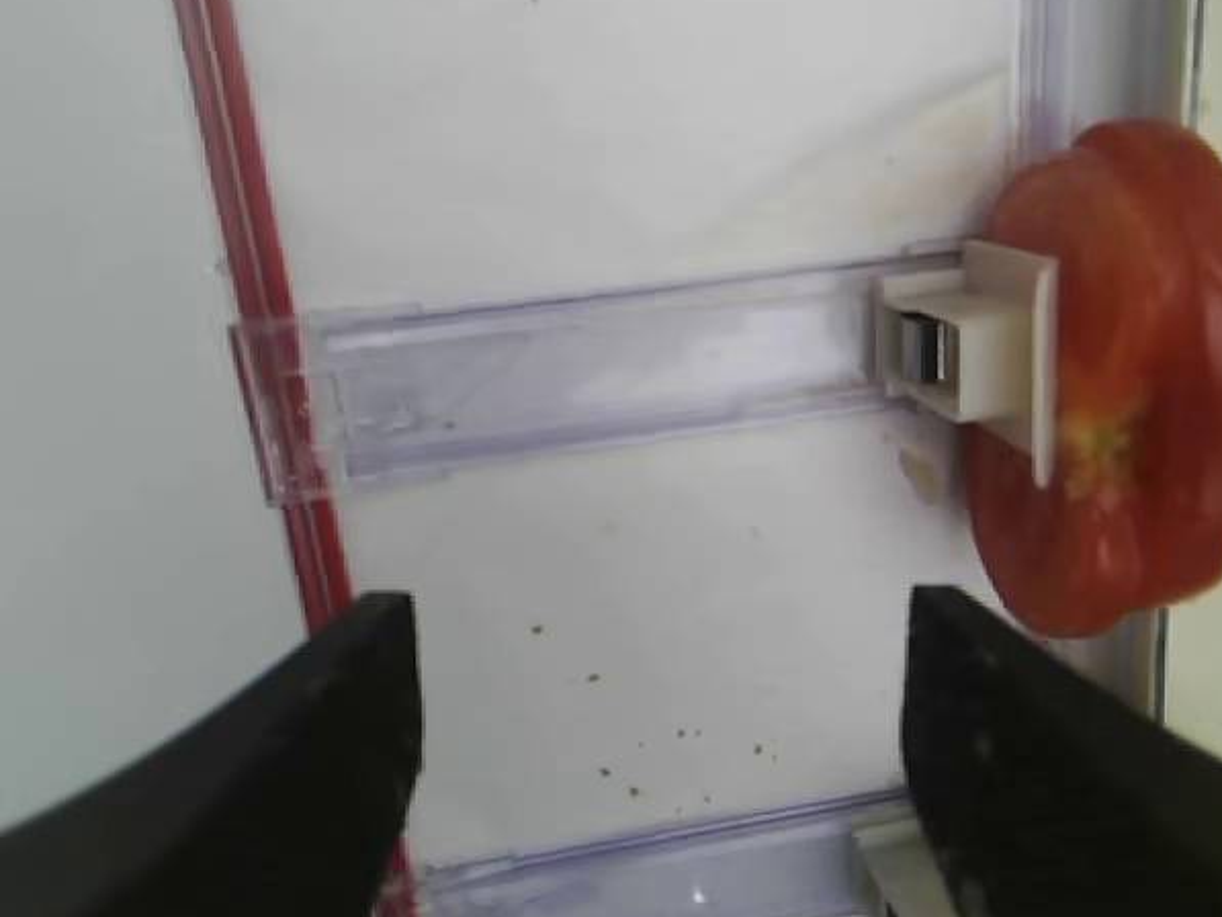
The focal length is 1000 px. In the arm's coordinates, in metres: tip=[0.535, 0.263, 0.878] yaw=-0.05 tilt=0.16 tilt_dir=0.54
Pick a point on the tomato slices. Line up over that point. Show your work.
Tomato slices: pixel (1116, 377)
Spot straight below the gripper: (595, 419)
Error right in the picture ≈ 0.085 m
Error up in the picture ≈ 0.020 m
Picture right, in the arm's axes = (cos(yaw), sin(yaw)) = (cos(-0.05), sin(-0.05)) = (0.999, -0.050)
Picture up, in the arm's axes = (-sin(yaw), cos(yaw)) = (0.050, 0.999)
Move = error right × picture right + error up × picture up = 0.085 × (0.999, -0.050) + 0.020 × (0.050, 0.999) = (0.086, 0.016) m
Target = tip + move = (0.535, 0.263) + (0.086, 0.016) = (0.621, 0.279) m
Distance to move = √(0.086² + 0.016²) = 0.087 m
Already lined up (within 0.02 m)? 0.087 ≥ 0.02, so no
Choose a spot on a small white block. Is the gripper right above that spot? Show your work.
Small white block: pixel (983, 355)
Spot straight below the gripper: (595, 419)
Error right in the picture ≈ 0.067 m
Error up in the picture ≈ 0.022 m
Picture right, in the arm's axes = (cos(yaw), sin(yaw)) = (cos(-0.05), sin(-0.05)) = (0.999, -0.050)
Picture up, in the arm's axes = (-sin(yaw), cos(yaw)) = (0.050, 0.999)
Move = error right × picture right + error up × picture up = 0.067 × (0.999, -0.050) + 0.022 × (0.050, 0.999) = (0.068, 0.019) m
Target = tip + move = (0.535, 0.263) + (0.068, 0.019) = (0.603, 0.282) m
Distance to move = √(0.068² + 0.019²) = 0.071 m
Lined up (within 0.02 m)? 0.071 ≥ 0.02, so no
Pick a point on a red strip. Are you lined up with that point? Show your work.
Red strip: pixel (256, 416)
Spot straight below the gripper: (595, 419)
Error right in the picture ≈ -0.071 m
Error up in the picture ≈ 0.003 m
Picture right, in the arm's axes = (cos(yaw), sin(yaw)) = (cos(-0.05), sin(-0.05)) = (0.999, -0.050)
Picture up, in the arm's axes = (-sin(yaw), cos(yaw)) = (0.050, 0.999)
Move = error right × picture right + error up × picture up = -0.071 × (0.999, -0.050) + 0.003 × (0.050, 0.999) = (-0.071, 0.007) m
Target = tip + move = (0.535, 0.263) + (-0.071, 0.007) = (0.464, 0.270) m
Distance to move = √((-0.071)² + 0.007²) = 0.071 m
Lined up (within 0.02 m)? 0.071 ≥ 0.02, so no
